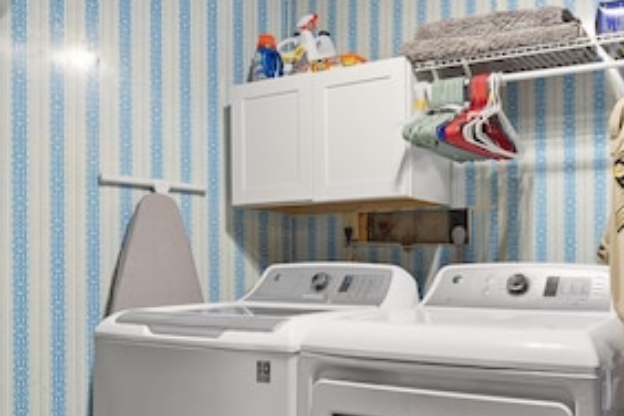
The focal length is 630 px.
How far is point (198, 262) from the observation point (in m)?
2.78

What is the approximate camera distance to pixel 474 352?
49.3 inches

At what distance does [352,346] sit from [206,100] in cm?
169

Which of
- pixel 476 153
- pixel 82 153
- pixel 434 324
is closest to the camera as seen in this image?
pixel 434 324

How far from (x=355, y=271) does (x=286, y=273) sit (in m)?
0.33

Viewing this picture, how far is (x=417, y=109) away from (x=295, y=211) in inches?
34.4

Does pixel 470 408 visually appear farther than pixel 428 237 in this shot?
No

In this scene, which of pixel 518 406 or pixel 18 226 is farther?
pixel 18 226

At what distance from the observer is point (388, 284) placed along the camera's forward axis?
2109 mm

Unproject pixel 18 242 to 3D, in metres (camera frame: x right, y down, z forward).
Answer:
(-0.94, 0.14, 2.37)

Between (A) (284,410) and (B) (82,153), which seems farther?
(B) (82,153)

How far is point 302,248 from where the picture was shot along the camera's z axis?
298 cm

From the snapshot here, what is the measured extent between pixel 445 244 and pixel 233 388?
1.13 m

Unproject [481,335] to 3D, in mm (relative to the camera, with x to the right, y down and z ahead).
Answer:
(359, 270, 1276)

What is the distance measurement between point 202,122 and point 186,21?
40cm

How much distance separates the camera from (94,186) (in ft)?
8.37

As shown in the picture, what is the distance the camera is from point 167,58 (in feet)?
9.12

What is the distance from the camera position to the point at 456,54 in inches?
83.0

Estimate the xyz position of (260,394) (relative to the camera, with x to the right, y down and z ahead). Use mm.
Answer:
(-122, 467, 1572)

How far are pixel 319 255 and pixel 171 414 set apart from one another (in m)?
1.26

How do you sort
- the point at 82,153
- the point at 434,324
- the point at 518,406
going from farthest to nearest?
1. the point at 82,153
2. the point at 434,324
3. the point at 518,406

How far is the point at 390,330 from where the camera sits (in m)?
1.41

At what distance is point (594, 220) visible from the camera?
6.85 ft
